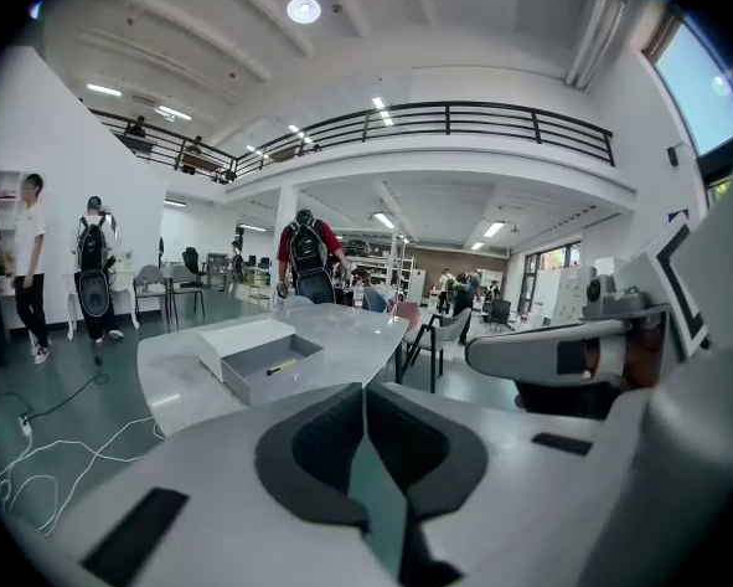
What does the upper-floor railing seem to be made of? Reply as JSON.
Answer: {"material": "metal"}
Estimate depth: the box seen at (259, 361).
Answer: 0.46 m
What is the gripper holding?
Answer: Nothing
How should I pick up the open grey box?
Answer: Keep it level and support it from below so the item inside doesn't slide out.
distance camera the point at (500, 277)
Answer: 4.86 m
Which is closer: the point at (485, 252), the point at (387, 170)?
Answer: The point at (387, 170)
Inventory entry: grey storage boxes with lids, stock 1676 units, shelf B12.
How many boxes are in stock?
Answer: There are 1676 units in stock.
